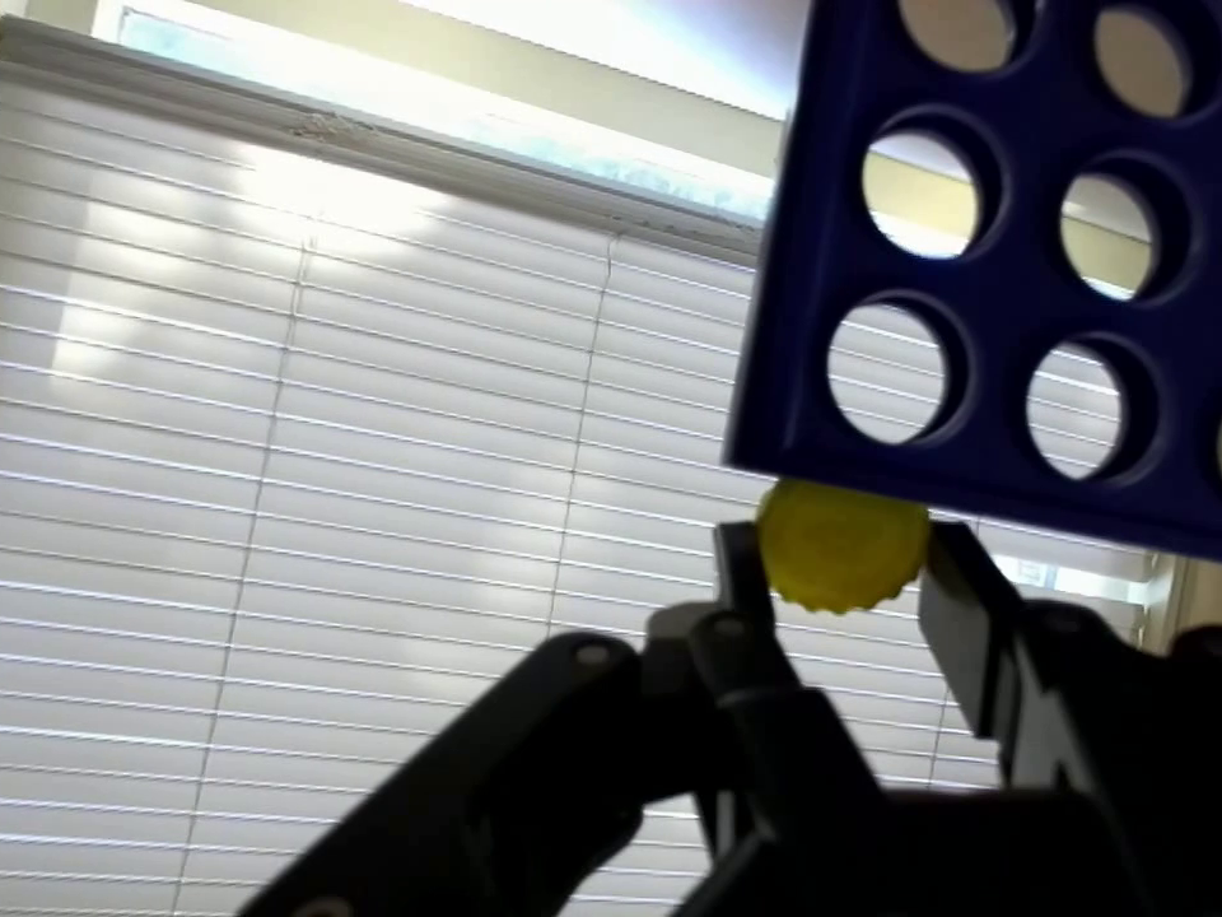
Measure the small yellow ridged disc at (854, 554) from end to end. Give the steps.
Actual size ≈ 2.9 cm
Edges: (757, 535), (919, 567)
Size in the image = √((919 − 757)² + (567 − 535)²) = 165 px
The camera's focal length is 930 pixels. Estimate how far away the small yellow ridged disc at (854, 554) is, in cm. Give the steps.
Distance from the camera = focal length × actual size ÷ size in the image = 930 × 2.9 ÷ 165 = 16.3 cm
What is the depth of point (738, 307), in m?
0.671
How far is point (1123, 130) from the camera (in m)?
0.163
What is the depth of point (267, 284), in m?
0.582
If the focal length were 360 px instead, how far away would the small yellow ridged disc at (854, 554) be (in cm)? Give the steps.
Distance from the camera = focal length × actual size ÷ size in the image = 360 × 2.9 ÷ 165 = 6.3 cm
